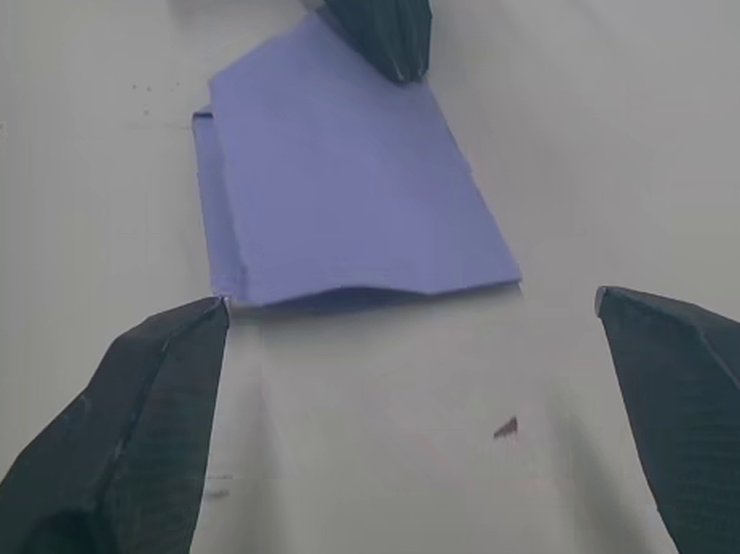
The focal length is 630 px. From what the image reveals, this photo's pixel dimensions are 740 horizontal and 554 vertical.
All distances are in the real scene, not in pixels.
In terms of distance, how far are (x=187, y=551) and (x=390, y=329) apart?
0.078m

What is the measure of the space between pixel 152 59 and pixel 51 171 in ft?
0.175

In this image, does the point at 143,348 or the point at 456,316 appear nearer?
the point at 143,348

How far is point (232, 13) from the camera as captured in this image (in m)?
0.217

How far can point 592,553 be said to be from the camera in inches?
5.01

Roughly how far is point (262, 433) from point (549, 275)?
8.1 cm

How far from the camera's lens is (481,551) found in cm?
12.6

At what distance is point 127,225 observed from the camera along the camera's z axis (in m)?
0.163

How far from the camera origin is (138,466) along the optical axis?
6.6 centimetres

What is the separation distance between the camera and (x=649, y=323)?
0.089 metres

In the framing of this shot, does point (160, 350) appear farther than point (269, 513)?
No

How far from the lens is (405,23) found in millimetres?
187

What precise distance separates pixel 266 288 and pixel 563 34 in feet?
0.494

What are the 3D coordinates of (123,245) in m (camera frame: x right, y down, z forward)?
(-0.063, -0.008, 0.160)

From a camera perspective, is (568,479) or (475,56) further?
(475,56)

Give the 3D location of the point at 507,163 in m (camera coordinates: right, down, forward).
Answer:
(0.040, -0.033, 0.182)

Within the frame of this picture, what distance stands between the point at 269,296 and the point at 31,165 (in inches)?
3.37

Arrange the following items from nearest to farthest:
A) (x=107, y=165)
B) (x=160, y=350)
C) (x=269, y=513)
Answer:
(x=160, y=350) < (x=269, y=513) < (x=107, y=165)

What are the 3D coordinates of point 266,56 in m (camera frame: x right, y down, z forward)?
(-0.033, -0.069, 0.193)

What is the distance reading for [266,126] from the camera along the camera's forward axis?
0.175 metres

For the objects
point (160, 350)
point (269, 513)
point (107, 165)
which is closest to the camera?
point (160, 350)

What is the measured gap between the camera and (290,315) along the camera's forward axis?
5.93 inches

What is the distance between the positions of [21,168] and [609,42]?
0.650 ft
